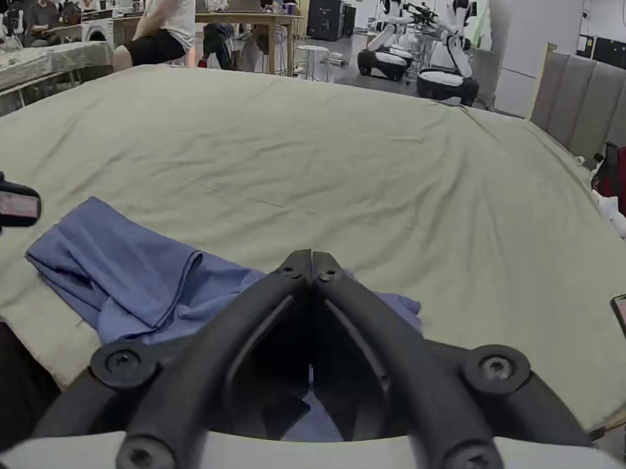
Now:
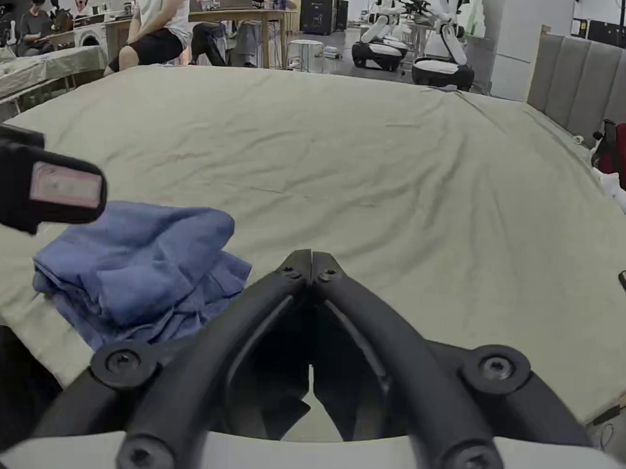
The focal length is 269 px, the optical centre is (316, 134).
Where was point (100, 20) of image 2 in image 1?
[108, 15]
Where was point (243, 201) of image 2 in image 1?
[245, 213]
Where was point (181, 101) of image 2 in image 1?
[185, 104]
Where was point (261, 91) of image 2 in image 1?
[266, 98]
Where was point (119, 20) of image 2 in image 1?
[127, 16]
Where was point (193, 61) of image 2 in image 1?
[203, 61]
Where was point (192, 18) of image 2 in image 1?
[199, 19]
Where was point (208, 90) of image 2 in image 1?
[213, 95]
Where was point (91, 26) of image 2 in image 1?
[98, 21]
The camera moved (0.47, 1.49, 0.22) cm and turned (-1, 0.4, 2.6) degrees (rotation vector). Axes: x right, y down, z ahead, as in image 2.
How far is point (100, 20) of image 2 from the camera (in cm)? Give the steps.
In image 1: (108, 15)
Lens distortion: too large to triangulate
Depth by eye ≈ 191.6 cm
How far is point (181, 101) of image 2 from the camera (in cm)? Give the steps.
In image 1: (185, 104)
Lens distortion: too large to triangulate
Depth by eye ≈ 73.0 cm
